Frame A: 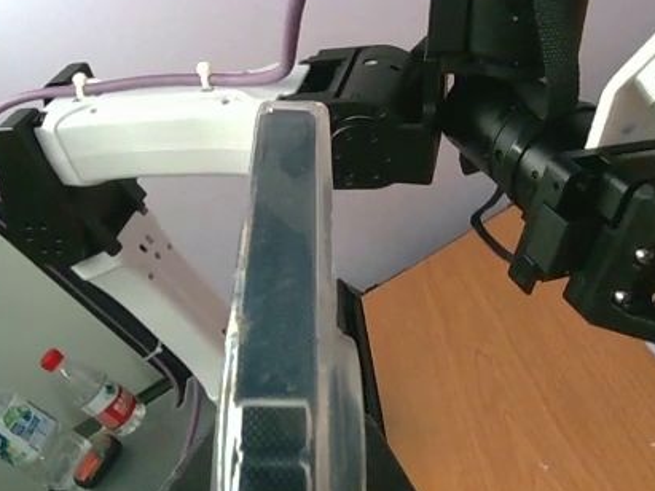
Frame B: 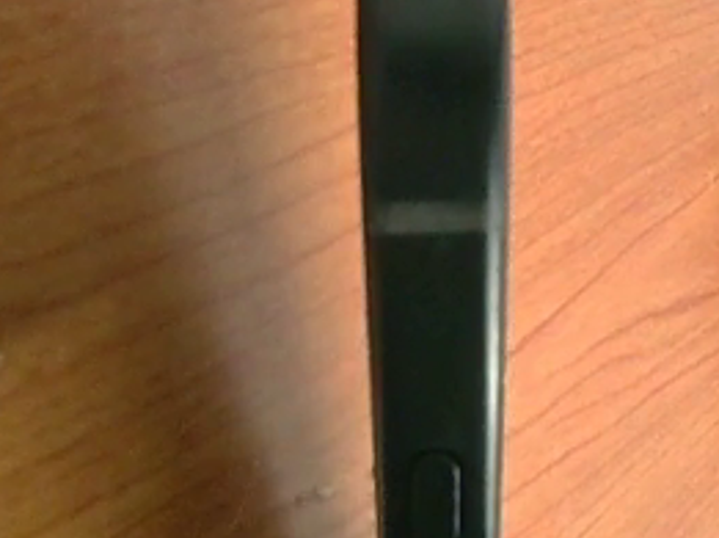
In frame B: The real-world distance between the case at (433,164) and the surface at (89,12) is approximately 68 millimetres.
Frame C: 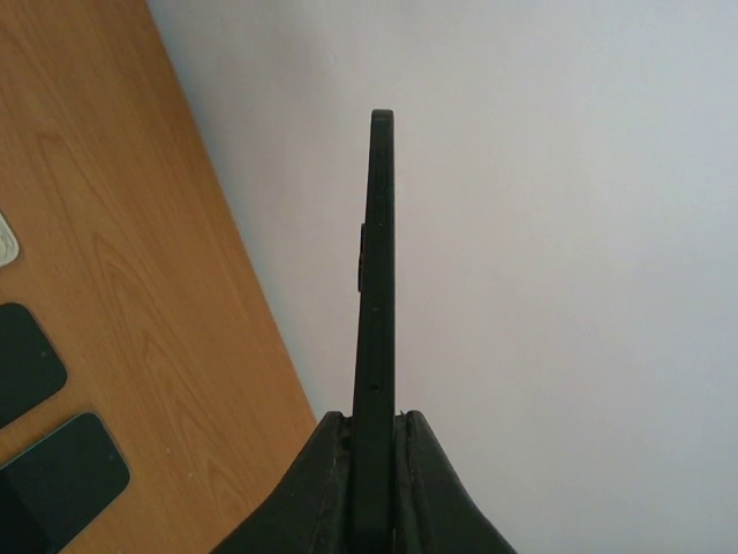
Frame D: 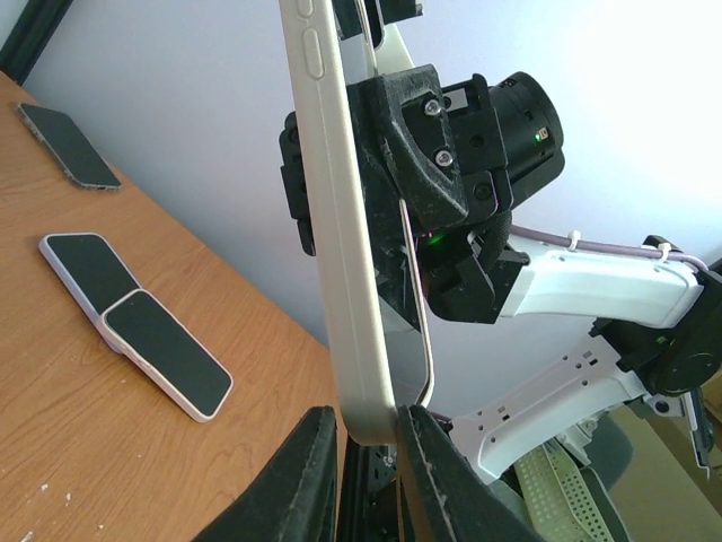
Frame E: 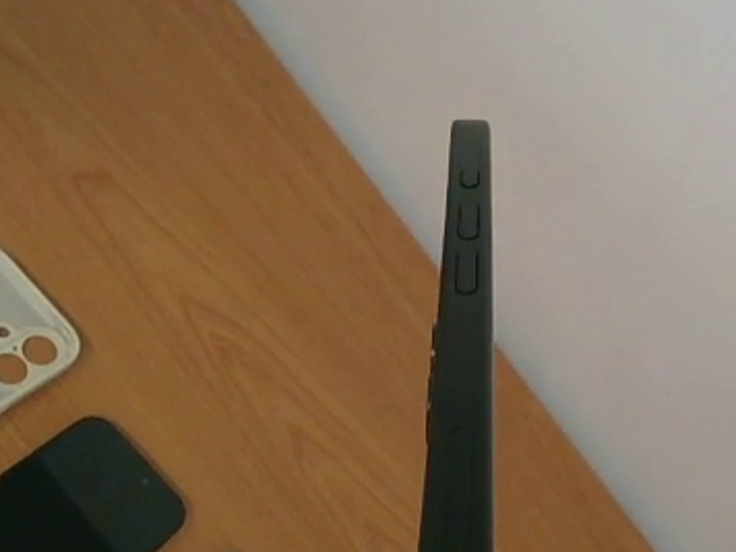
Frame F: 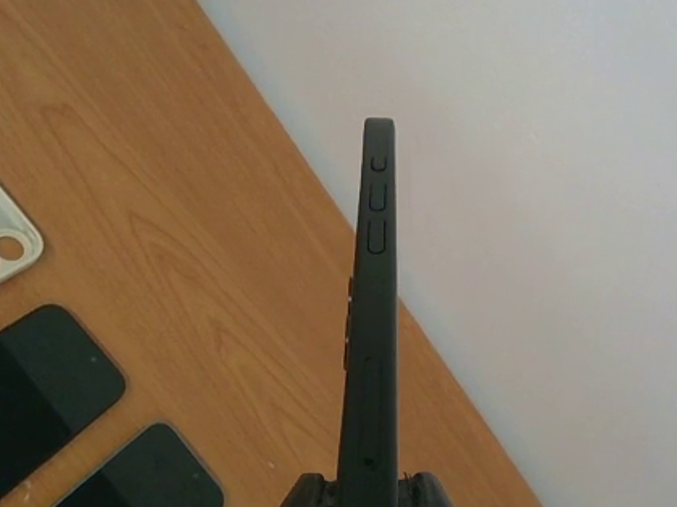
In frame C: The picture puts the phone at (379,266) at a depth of 107 millimetres.
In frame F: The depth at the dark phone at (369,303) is 106 millimetres.
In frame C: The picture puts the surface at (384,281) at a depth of 104 millimetres.
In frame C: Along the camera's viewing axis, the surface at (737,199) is 410 millimetres out.
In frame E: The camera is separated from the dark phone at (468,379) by 100 millimetres.
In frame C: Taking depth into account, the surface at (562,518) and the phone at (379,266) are 613 millimetres apart.
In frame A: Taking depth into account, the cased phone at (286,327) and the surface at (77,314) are 1088 millimetres apart.
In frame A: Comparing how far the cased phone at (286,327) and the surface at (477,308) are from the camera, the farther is the surface at (477,308).
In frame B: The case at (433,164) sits 64 millimetres from the camera.
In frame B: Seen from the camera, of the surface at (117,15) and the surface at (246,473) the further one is the surface at (246,473).
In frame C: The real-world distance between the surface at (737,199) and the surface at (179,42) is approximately 614 millimetres.
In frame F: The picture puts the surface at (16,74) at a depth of 438 millimetres.
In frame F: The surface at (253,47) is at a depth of 588 millimetres.
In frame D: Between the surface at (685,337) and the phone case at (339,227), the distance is 414 millimetres.
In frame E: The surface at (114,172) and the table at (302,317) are 139 millimetres apart.
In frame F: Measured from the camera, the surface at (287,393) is 471 millimetres away.
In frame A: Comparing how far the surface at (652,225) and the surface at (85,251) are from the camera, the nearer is the surface at (652,225).
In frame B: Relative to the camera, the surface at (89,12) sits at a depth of 119 millimetres.
